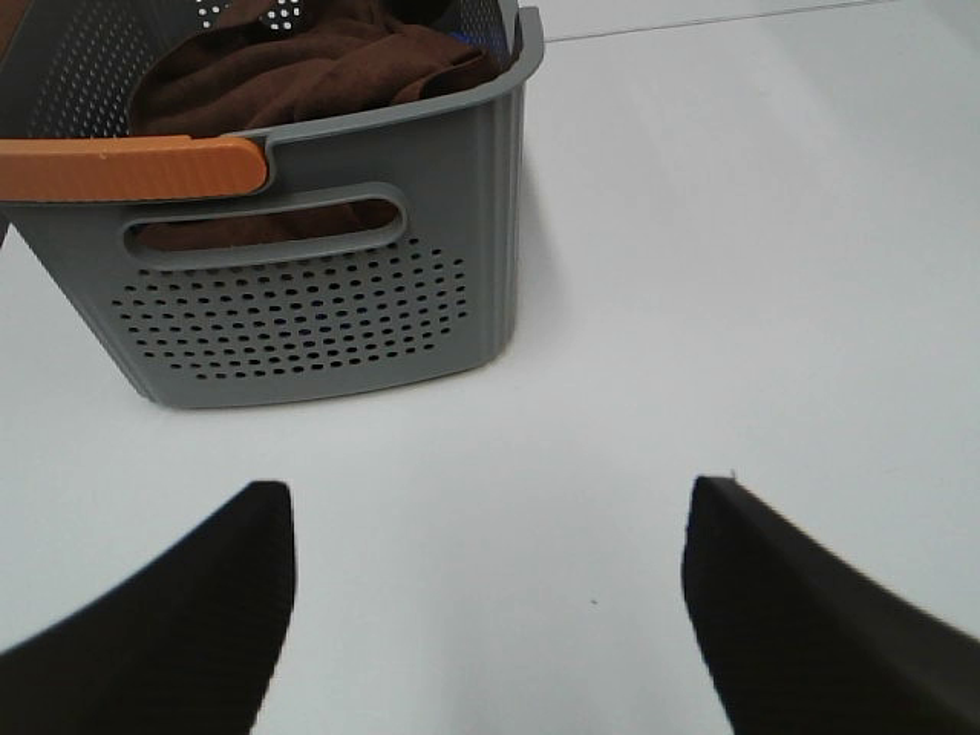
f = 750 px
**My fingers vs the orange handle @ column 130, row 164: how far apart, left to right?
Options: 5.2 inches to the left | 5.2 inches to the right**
5.2 inches to the left

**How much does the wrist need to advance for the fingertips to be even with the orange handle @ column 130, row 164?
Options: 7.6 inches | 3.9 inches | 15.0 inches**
7.6 inches

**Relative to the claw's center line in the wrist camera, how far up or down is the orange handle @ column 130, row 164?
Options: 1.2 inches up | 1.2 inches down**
1.2 inches up

